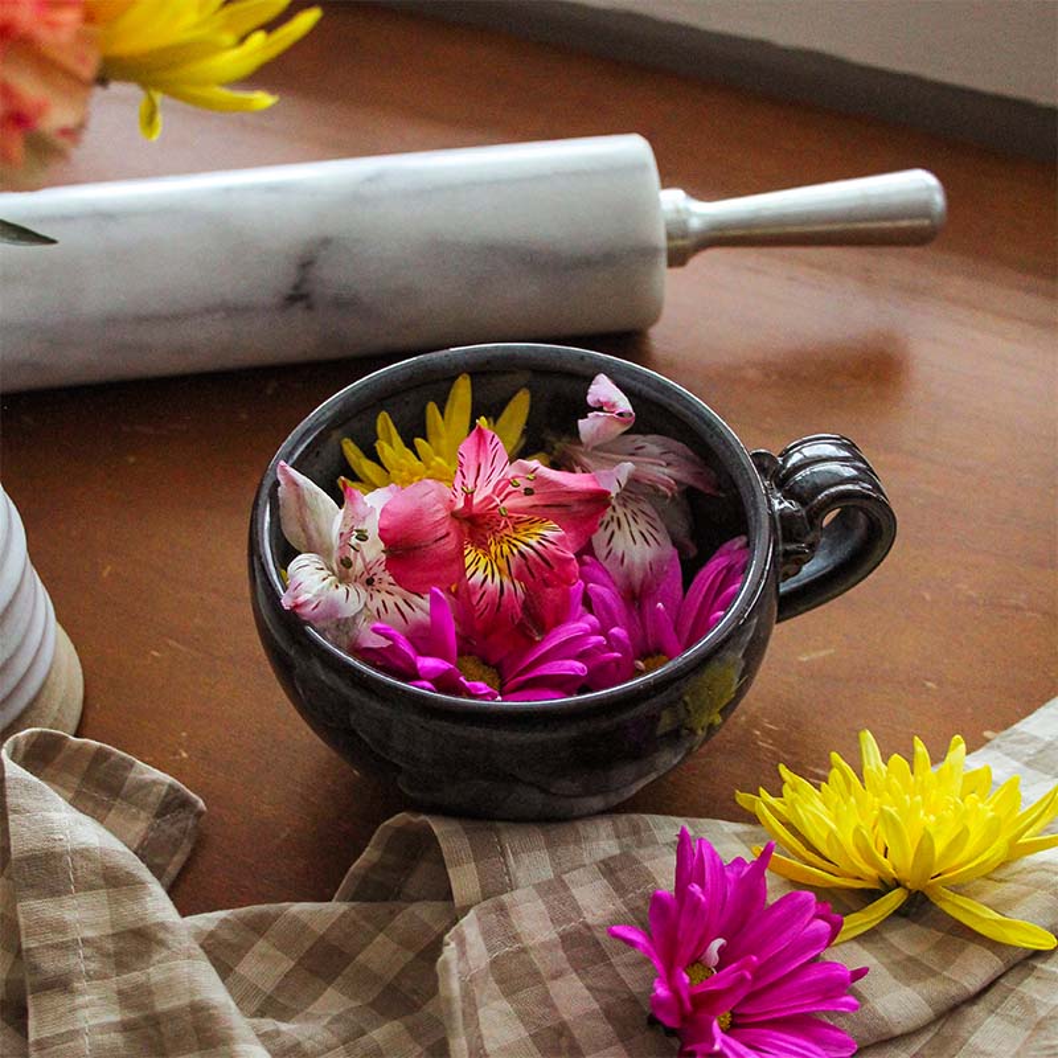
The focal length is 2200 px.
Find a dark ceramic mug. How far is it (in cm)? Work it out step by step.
Pixel: (605, 720)
Edges: (282, 677), (885, 503)
Apparent size = sqrt((885 - 282)^2 + (677 - 503)^2) = 628 px
Real size: about 14.7 cm
Depth = focal length * real size / apparent size = 2200 * 14.7 / 628 = 51.5 cm
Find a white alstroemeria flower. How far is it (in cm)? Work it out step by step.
Pixel: (635, 488)
Edges: (603, 374), (659, 578)
Apparent size = sqrt((659 - 603)^2 + (578 - 374)^2) = 212 px
Real size: about 5.2 cm
Depth = focal length * real size / apparent size = 2200 * 5.2 / 212 = 54.0 cm
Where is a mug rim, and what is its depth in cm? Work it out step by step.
Pixel: (540, 363)
Edges: (262, 478), (770, 549)
Apparent size = sqrt((770 - 262)^2 + (549 - 478)^2) = 513 px
Real size: about 12.2 cm
Depth = focal length * real size / apparent size = 2200 * 12.2 / 513 = 52.3 cm
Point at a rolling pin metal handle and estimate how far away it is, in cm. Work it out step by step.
Pixel: (810, 214)
Edges: (667, 228), (944, 204)
Apparent size = sqrt((944 - 667)^2 + (228 - 204)^2) = 278 px
Real size: about 8.6 cm
Depth = focal length * real size / apparent size = 2200 * 8.6 / 278 = 68.1 cm
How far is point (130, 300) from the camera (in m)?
0.647
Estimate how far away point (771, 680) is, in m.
0.600
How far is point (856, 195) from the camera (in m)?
0.680
